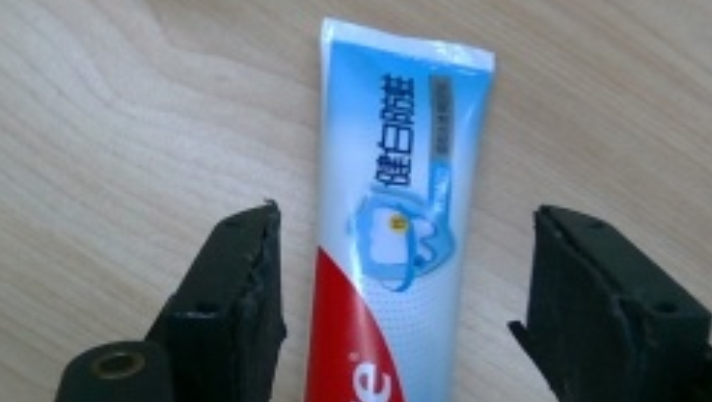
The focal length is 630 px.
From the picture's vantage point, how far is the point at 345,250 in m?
0.171

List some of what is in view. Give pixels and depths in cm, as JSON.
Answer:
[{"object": "tube", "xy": [397, 177], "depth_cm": 18.1}]

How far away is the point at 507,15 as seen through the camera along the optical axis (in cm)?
22.2

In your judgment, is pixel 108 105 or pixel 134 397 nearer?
pixel 134 397

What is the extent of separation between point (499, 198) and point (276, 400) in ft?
0.308

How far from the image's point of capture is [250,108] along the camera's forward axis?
0.206 metres

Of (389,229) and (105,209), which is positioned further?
(105,209)

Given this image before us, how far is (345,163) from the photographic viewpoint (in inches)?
7.16

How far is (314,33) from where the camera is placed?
0.703 ft

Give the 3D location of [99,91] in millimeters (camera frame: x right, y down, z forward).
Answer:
(-83, -35, 203)

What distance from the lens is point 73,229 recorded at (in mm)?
191

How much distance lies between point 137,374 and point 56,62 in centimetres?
17.1

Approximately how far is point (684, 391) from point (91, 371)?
0.213 feet

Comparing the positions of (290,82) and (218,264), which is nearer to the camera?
(218,264)

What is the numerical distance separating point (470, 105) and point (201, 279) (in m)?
0.140

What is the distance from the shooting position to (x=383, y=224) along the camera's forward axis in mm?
174

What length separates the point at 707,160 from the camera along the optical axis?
21.3 cm

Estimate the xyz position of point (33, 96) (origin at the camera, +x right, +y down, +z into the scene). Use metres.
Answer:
(-0.104, -0.033, 0.201)
